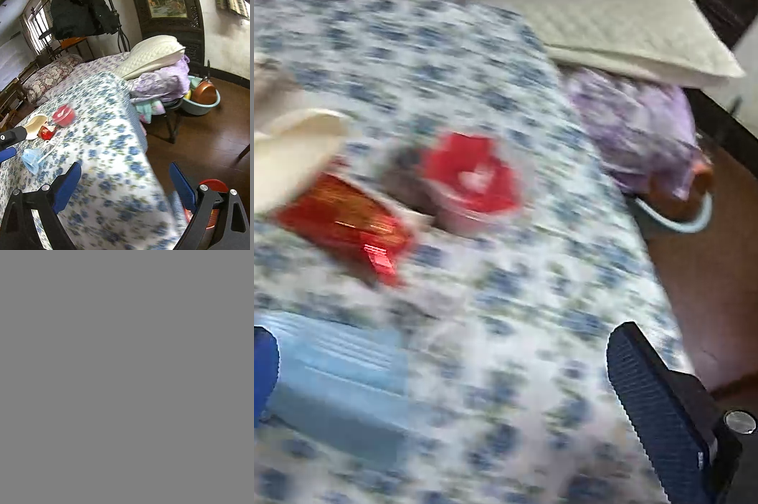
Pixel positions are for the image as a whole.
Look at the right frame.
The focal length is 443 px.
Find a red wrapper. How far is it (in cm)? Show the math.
Position in the image: (350, 225)
Opposite edges: (300, 195), (403, 256)
Span in the image = sqrt((403 - 300)^2 + (256 - 195)^2) = 120 px
Physical span: about 5.4 cm
Distance from the camera = focal length * physical span / span in the image = 443 * 5.4 / 120 = 19.9 cm
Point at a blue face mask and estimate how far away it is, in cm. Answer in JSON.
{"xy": [343, 389], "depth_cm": 13.9}
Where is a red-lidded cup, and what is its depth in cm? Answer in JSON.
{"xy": [475, 181], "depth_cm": 21.1}
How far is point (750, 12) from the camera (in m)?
0.877
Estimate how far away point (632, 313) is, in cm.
22.8
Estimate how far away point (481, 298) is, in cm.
20.9
